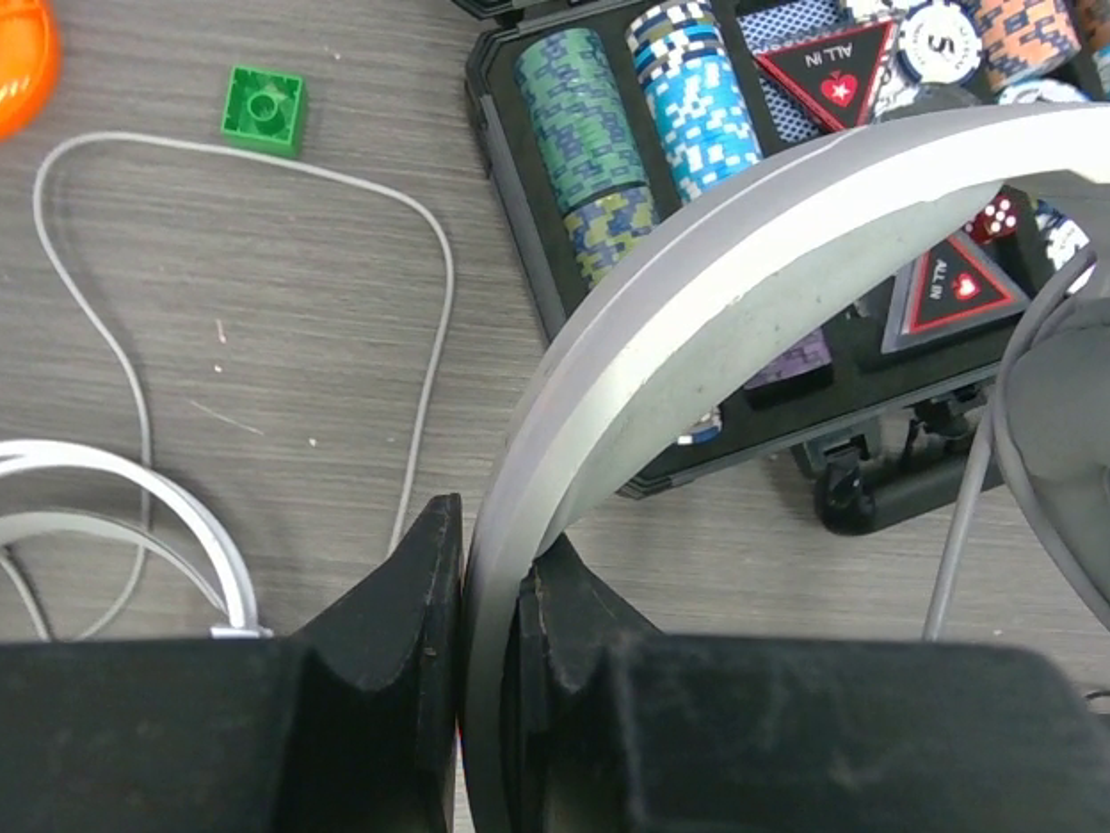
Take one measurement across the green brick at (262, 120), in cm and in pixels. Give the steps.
Real size ≈ 3.8 cm
Edge pixels: (257, 150), (273, 71)
Apparent size = √((273 - 257)² + (150 - 71)²) = 81 px
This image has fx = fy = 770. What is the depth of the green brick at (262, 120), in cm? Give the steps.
Depth = focal length × real size / apparent size = 770 × 3.8 / 81 = 36.1 cm
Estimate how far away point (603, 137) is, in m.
0.310
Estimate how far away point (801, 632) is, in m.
0.397
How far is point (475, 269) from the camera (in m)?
0.372
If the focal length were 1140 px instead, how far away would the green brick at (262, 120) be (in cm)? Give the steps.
Depth = focal length × real size / apparent size = 1140 × 3.8 / 81 = 53.5 cm
